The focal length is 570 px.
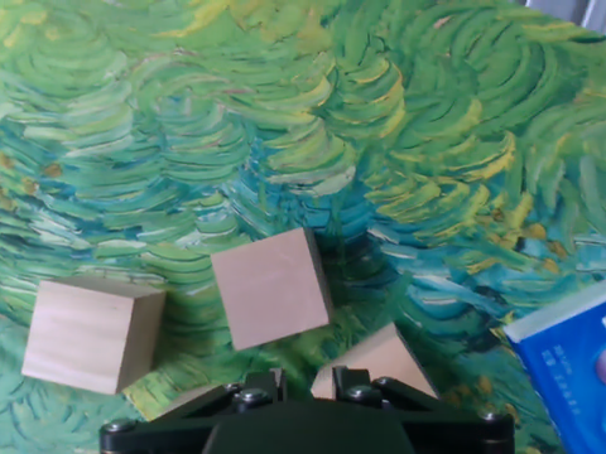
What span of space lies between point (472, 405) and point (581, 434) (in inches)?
2.67

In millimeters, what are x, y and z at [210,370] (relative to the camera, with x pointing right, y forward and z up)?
(-64, 396, -99)

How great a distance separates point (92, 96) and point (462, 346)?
0.31 meters

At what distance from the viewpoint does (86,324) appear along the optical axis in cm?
34.9

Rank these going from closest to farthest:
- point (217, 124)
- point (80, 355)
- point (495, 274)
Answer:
point (80, 355) → point (495, 274) → point (217, 124)

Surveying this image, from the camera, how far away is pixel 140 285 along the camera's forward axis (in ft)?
1.32

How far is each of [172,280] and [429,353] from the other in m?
0.18

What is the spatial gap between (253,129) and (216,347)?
154 mm

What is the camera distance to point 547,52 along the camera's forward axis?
37.7 cm

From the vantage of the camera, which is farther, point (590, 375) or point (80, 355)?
point (80, 355)

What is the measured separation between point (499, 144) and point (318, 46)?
140 millimetres

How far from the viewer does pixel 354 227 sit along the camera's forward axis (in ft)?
1.28

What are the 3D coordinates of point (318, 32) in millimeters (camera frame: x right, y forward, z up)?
(11, 395, 135)

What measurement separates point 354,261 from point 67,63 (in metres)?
0.25

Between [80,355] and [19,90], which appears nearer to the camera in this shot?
[80,355]

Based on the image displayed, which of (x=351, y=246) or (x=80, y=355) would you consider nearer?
(x=80, y=355)

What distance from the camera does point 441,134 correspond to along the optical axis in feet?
1.26

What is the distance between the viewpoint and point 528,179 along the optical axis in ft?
1.24

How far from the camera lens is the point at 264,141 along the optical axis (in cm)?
39.8

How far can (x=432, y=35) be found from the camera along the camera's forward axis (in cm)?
38.6

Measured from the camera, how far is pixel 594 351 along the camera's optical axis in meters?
0.33

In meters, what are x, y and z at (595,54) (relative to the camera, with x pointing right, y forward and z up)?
(0.193, 0.374, 0.114)

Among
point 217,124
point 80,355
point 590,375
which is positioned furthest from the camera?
point 217,124
